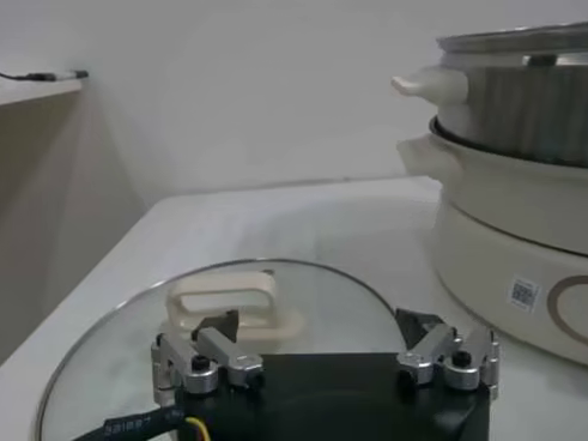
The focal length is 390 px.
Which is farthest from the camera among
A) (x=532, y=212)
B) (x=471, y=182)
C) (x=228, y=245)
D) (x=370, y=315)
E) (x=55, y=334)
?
(x=228, y=245)

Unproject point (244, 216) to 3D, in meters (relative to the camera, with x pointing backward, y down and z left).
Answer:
(-0.586, -0.006, 0.073)

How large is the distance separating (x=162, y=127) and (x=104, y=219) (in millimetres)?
214

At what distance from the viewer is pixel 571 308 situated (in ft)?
0.829

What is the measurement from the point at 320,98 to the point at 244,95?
0.402ft

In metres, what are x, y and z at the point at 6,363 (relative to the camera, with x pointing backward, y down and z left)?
(-0.341, 0.125, 0.251)

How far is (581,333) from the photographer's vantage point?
0.253 metres

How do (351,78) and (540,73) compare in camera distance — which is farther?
(351,78)

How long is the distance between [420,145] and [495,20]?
1.249 feet

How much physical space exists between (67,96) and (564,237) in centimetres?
71.5

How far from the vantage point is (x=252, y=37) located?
60.6 centimetres

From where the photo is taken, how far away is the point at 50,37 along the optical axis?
2.032ft

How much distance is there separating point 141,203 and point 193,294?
18.98 inches

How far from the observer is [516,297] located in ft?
0.921

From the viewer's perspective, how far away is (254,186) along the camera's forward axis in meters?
0.699

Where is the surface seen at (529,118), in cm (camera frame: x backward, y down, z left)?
(-23.5, -6.2, -14.3)

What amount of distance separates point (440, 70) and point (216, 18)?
42.2cm

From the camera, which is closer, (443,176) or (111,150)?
(443,176)

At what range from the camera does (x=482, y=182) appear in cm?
27.9

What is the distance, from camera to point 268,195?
658 millimetres

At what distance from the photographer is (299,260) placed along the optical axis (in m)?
0.455

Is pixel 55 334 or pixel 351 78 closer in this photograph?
pixel 55 334

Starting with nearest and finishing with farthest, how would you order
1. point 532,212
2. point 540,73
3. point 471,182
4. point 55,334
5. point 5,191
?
point 540,73 < point 532,212 < point 471,182 < point 55,334 < point 5,191
